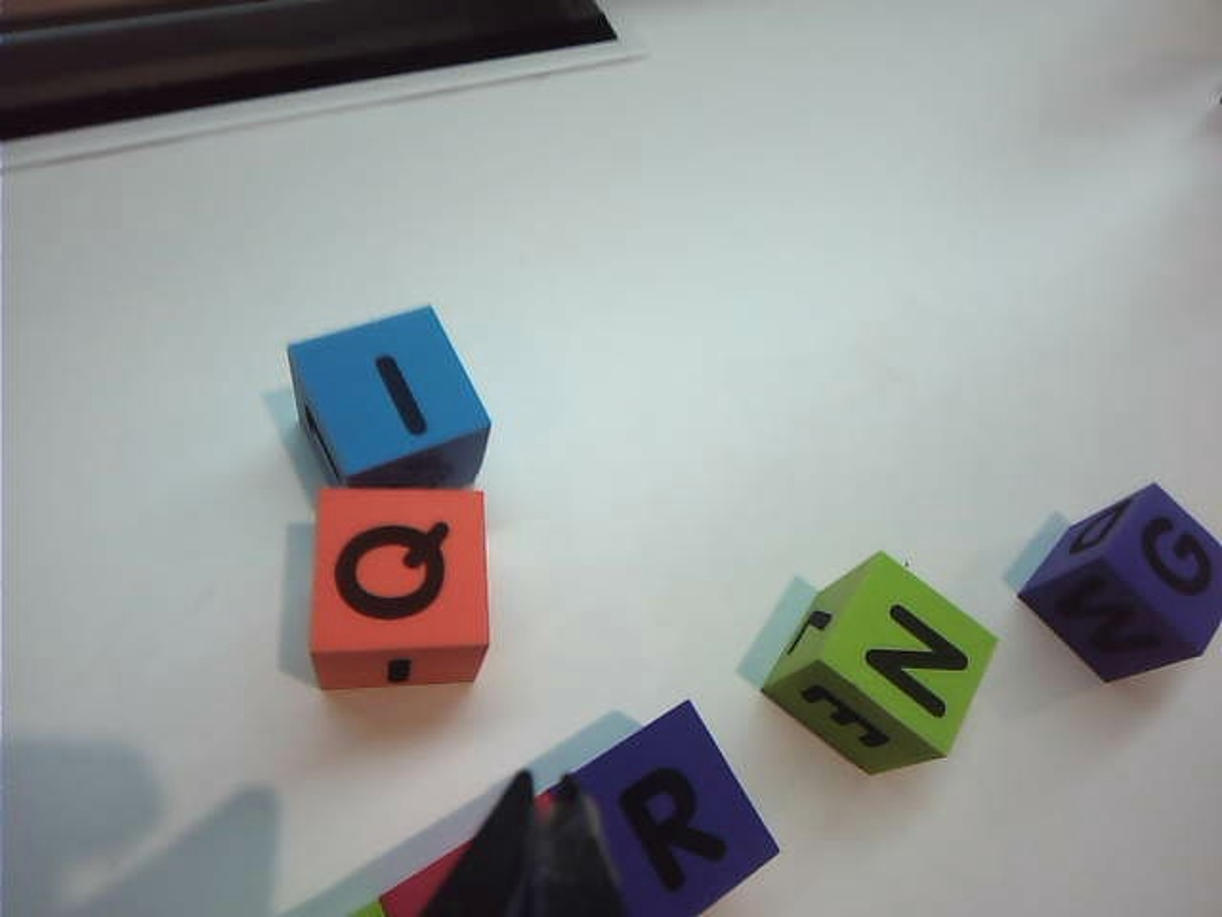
Q: Let's figure out how wide the orange block at (401, 558) is. Roughly is fine. Answer in a sentence.
A: I'd put it at 5 cm.
Q: distance from camera to the orange block at (401, 558)? Roughly is fine. Tell me briefly.
A: About 26 cm.
Q: Determine the distance from the purple end block at (684, 830) to the orange block at (401, 558). Roughly is fine. Tell me briefly.
A: Close to 11 cm.
